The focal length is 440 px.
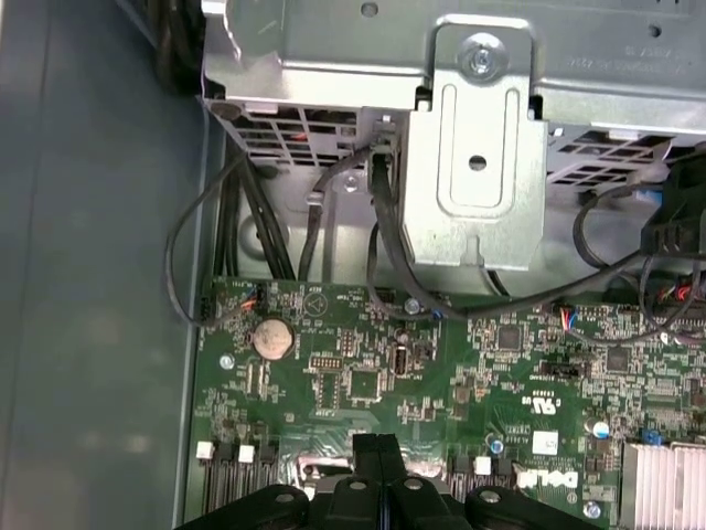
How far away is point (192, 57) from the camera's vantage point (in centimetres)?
15.8

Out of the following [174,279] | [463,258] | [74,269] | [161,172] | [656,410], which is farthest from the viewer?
[656,410]

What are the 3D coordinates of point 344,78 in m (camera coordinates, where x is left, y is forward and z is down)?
(0.002, 0.152, -0.066)

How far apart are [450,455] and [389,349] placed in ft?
0.207

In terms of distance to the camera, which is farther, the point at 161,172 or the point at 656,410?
the point at 656,410

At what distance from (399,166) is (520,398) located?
0.142 metres

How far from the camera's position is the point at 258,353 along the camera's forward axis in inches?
8.97

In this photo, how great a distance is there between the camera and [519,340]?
22.9 centimetres

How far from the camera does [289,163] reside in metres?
0.234

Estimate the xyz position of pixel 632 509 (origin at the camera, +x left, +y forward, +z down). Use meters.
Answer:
(-0.141, 0.217, 0.120)

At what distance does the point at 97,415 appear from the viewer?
0.143 meters

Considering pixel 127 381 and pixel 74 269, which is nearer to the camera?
pixel 74 269

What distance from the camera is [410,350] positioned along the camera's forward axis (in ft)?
0.749

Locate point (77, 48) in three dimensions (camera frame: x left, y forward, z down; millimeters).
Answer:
(75, 119, -61)

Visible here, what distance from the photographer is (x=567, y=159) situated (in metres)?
0.193

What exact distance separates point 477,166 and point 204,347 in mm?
162

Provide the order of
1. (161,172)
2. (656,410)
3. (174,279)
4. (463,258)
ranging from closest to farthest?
1. (463,258)
2. (161,172)
3. (174,279)
4. (656,410)

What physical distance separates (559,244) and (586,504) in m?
0.137

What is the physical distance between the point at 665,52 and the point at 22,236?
20.5cm

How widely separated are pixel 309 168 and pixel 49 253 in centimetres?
14.9

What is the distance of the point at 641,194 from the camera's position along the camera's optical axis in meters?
0.232

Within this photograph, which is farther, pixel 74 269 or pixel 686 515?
pixel 686 515

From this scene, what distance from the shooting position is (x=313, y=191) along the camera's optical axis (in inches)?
9.51
